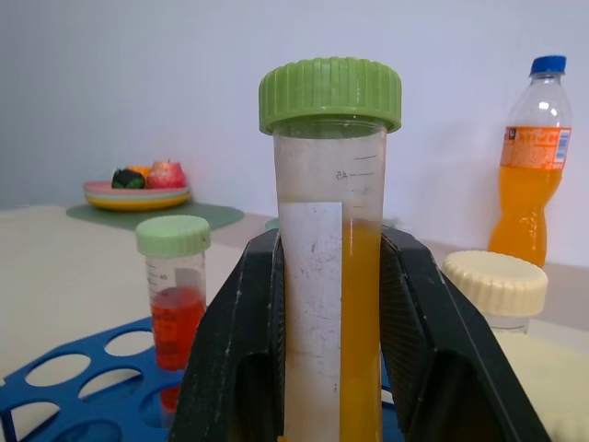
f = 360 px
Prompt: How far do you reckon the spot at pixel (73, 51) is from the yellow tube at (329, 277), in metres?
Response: ~1.009 m

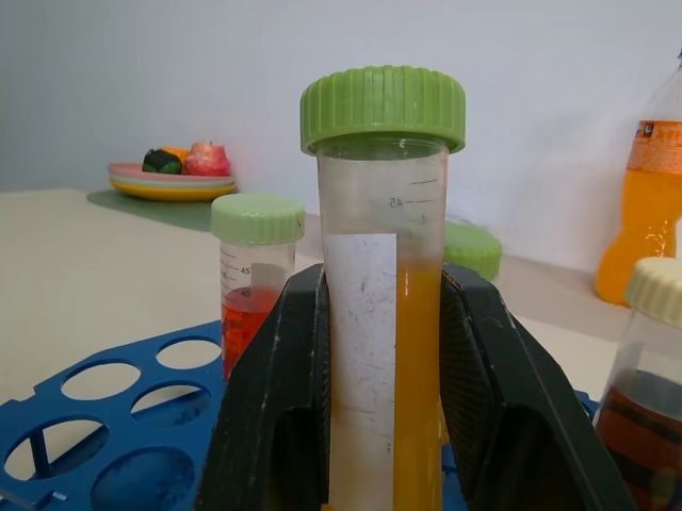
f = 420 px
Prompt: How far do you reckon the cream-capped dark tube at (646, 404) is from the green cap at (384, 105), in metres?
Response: ~0.121 m

